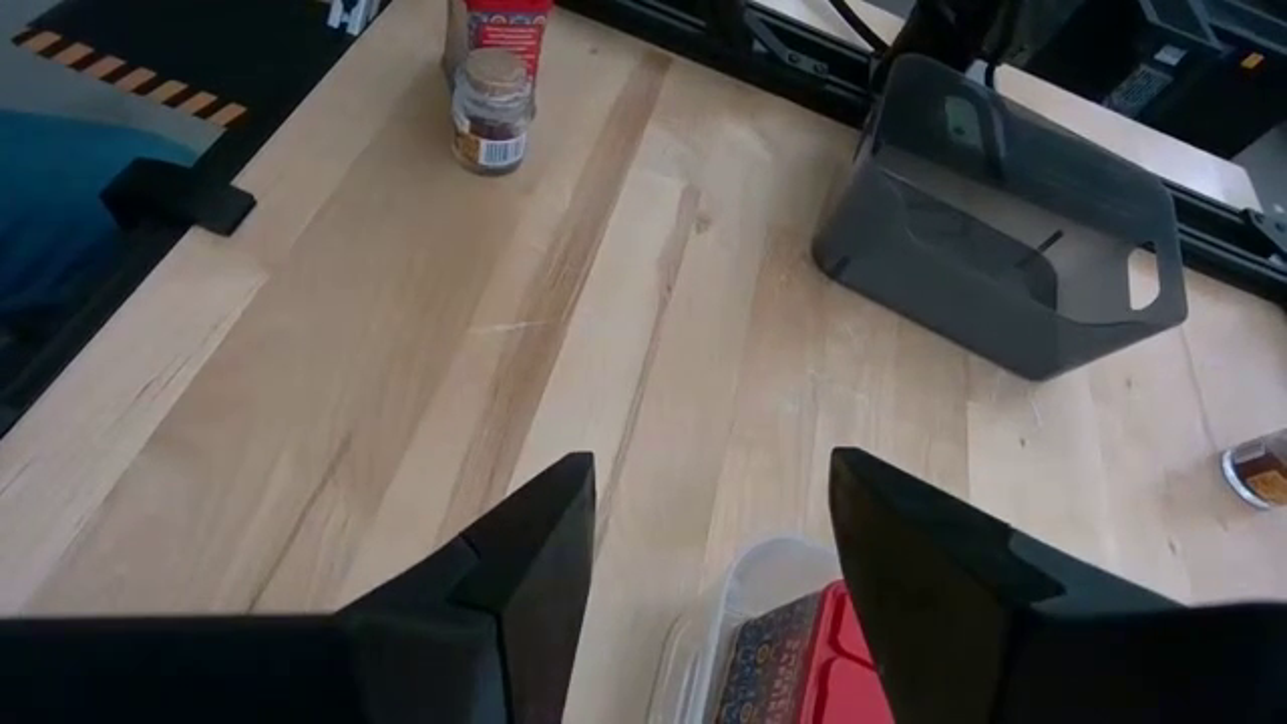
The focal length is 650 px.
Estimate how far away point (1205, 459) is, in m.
0.416
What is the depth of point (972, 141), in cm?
45.3
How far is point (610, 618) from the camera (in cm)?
27.3
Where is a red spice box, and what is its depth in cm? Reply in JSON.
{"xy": [801, 680], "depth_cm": 21.0}
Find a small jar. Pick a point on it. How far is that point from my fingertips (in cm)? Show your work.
Where the fingertips would meet: pixel (707, 473), depth ≈ 10.9 cm
Small jar: pixel (493, 87), depth ≈ 32.7 cm
Forward = object depth − fingertip depth = 32.7 − 10.9 = 21.8 cm
Right of the fingertips ≈ -8.6 cm
Down from the fingertips ≈ -15.7 cm
Distance = √(forward² + right² + down²) = √(21.8² + (-8.6)² + (-15.7)²) = 28.2 cm
